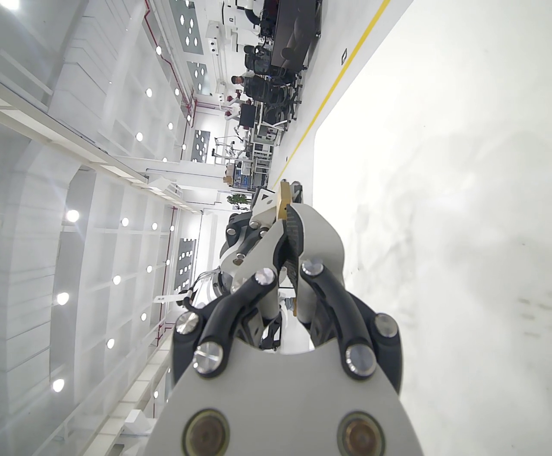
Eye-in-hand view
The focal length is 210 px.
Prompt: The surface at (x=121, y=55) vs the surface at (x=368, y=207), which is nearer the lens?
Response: The surface at (x=368, y=207) is nearer.

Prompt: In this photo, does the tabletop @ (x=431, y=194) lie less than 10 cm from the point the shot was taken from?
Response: no

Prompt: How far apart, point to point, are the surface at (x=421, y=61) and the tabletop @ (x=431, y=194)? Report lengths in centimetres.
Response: Straight line: 16 cm.

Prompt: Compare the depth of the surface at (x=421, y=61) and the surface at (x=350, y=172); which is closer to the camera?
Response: The surface at (x=421, y=61) is nearer the lens.

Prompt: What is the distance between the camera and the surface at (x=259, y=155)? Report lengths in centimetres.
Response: 554 cm, roughly.

